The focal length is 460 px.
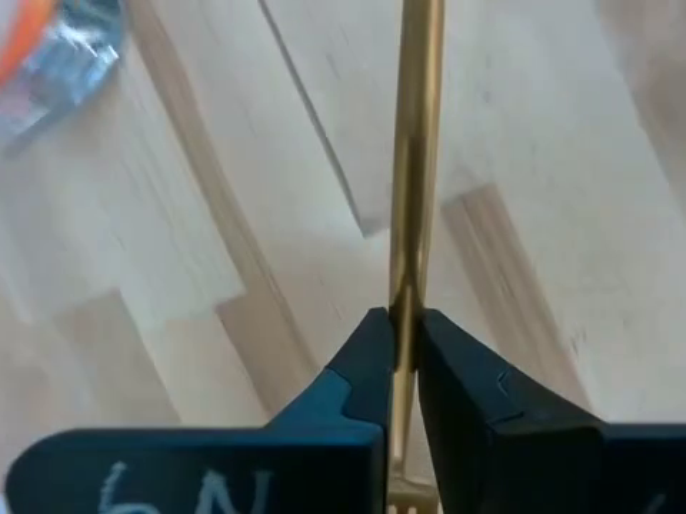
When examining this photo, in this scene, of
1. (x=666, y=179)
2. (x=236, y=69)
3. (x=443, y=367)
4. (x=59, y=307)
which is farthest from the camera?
(x=59, y=307)

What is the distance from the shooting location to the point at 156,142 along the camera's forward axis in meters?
0.16

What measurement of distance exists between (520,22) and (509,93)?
2.0cm

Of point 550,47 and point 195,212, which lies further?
point 195,212

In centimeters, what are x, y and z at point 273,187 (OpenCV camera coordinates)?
(-2.2, -2.2, 15.1)

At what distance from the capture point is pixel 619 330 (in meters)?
0.13

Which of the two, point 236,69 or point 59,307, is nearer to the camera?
point 236,69

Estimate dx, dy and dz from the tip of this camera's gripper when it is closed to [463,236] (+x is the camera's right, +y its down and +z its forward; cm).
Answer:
(2.0, -2.4, 3.1)

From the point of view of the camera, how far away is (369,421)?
59mm

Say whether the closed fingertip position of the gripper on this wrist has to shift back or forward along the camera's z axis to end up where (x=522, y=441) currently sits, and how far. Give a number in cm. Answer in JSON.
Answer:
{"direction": "back", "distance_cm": 5.5}

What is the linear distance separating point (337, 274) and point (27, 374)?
126 millimetres

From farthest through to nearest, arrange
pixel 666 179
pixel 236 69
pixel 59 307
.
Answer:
pixel 59 307 → pixel 236 69 → pixel 666 179

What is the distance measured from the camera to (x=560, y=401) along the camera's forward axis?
0.213 feet

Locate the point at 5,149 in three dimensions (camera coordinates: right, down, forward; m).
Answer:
(-0.120, -0.038, 0.170)

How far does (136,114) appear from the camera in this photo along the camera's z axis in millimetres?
158

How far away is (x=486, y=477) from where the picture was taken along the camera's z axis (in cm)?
6.1

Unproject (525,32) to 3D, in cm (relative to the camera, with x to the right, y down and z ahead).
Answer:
(5.2, -6.5, 13.0)

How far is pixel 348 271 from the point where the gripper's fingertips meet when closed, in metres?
0.04

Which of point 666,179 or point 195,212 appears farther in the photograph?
point 195,212

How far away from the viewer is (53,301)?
0.17 m

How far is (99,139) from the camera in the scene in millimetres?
162

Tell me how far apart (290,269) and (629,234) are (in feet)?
0.34

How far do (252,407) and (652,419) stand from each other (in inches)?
4.99

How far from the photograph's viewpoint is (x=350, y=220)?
0.15m

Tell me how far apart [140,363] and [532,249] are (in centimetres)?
13.8

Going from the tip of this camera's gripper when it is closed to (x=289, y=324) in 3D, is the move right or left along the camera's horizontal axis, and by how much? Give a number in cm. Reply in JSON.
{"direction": "left", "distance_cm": 3.4}

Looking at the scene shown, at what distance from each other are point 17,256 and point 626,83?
209 millimetres
